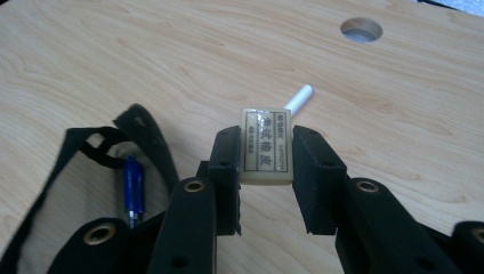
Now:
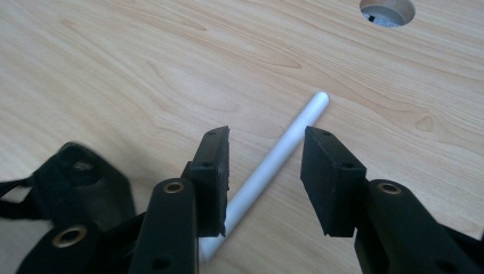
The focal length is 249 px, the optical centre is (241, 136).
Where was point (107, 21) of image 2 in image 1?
[151, 39]
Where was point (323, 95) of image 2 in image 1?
[308, 87]
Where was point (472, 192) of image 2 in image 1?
[417, 154]
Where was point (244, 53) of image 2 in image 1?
[252, 60]
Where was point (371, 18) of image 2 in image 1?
[349, 37]
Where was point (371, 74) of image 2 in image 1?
[346, 75]
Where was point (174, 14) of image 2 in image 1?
[200, 34]
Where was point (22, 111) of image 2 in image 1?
[89, 100]
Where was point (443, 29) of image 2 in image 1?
[403, 43]
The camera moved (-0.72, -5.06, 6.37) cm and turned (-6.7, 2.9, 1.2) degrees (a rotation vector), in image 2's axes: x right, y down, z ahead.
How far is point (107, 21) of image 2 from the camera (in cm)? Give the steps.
Same point in image 1: (151, 39)
Lens distortion: small
Corrected for the turn = (151, 39) rotated by (6.7, -2.9, -1.2) degrees = (128, 3)
Shift in x = 128 - 107 = 21 px
Pixels from centre = 128 - 241 = -113 px
Depth = (focal length * move right - pixels from centre * move ahead) / shift = (249 * (-0.72) - (-113) * 6.37) / 21 = (-179.28 - (-719.81)) / 21 = 540.53 / 21 = 25.7 cm
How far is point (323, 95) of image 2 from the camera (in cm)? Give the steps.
Same point in image 1: (308, 87)
Lens distortion: small
Corrected for the turn = (308, 87) rotated by (6.7, -2.9, -1.2) degrees = (295, 55)
Shift in y = 55 - 95 = -40 px
Pixels from centre = 55 - 136 = -81 px
Depth = (focal length * move down - pixels from centre * move ahead) / shift = (249 * (-5.06) - (-81) * 6.37) / (-40) = (-1259.94 - (-515.97)) / (-40) = -743.97 / (-40) = 18.6 cm
